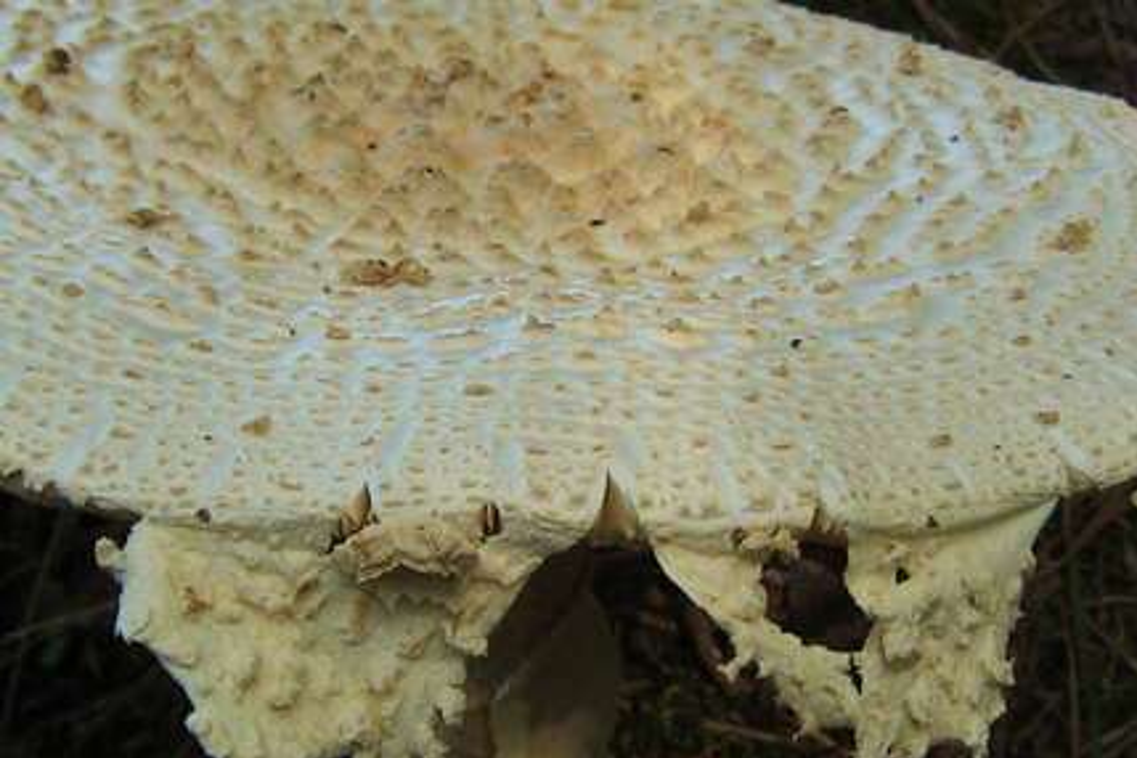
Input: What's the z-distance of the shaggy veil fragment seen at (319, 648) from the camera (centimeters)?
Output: 27.0
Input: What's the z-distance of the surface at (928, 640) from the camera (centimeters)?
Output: 27.8
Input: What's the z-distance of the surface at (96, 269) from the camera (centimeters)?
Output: 29.9
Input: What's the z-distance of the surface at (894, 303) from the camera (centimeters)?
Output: 30.3
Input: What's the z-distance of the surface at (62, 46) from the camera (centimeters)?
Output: 33.8
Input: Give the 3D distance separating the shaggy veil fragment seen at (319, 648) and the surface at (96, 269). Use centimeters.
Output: 5.7
